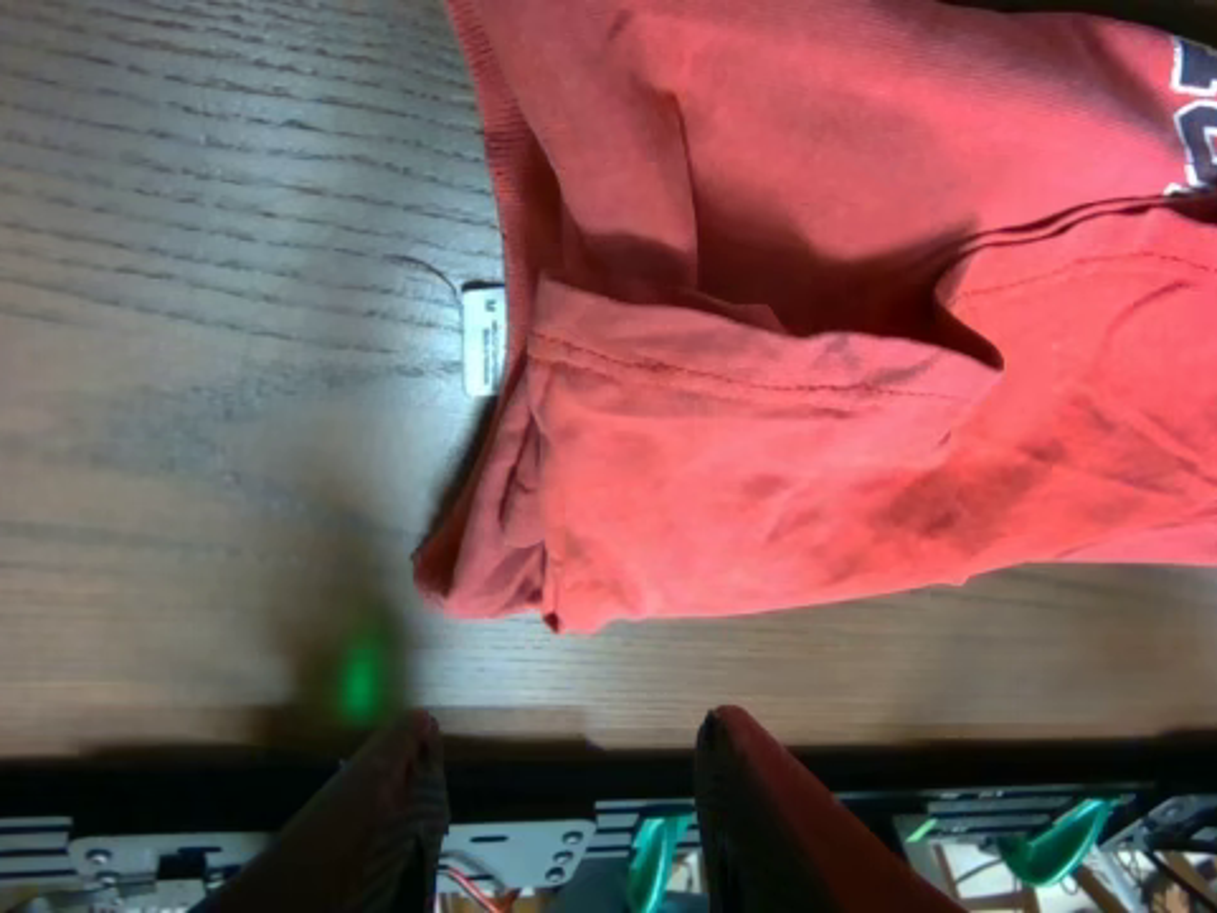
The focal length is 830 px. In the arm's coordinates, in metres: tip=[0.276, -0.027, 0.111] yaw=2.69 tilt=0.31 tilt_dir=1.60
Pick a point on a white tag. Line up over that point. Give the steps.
White tag: at (482, 300)
Where the gripper would land: (490, 245)
Gap right in the picture ≈ -0.003 m
Gap up in the picture ≈ -0.015 m
Picture right, in the arm's axes = (cos(yaw), sin(yaw)) = (cos(2.69), sin(2.69)) = (-0.900, 0.436)
Picture up, in the arm's axes = (-sin(yaw), cos(yaw)) = (-0.436, -0.900)
Move = gap right × picture right + gap up × picture up = -0.003 × (-0.900, 0.436) + (-0.015) × (-0.436, -0.900) = (0.009, 0.012) m
Target = tip + move = (0.276, -0.027) + (0.009, 0.012) = (0.285, -0.015) m
Length of the move = √(0.009² + 0.012²) = 0.015 m
Lined up before the move (within 0.02 m)? 0.015 < 0.02, so yes
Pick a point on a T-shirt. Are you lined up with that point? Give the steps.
T-shirt: at (939, 252)
Where the gripper would land: (490, 245)
Gap right in the picture ≈ 0.100 m
Gap up in the picture ≈ 0.001 m
Picture right, in the arm's axes = (cos(yaw), sin(yaw)) = (cos(2.69), sin(2.69)) = (-0.900, 0.436)
Picture up, in the arm's axes = (-sin(yaw), cos(yaw)) = (-0.436, -0.900)
Move = gap right × picture right + gap up × picture up = 0.100 × (-0.900, 0.436) + 0.001 × (-0.436, -0.900) = (-0.090, 0.043) m
Target = tip + move = (0.276, -0.027) + (-0.090, 0.043) = (0.186, 0.016) m
Length of the move = √((-0.090)² + 0.043²) = 0.100 m
Lined up (within 0.02 m)? 0.100 ≥ 0.02, so no
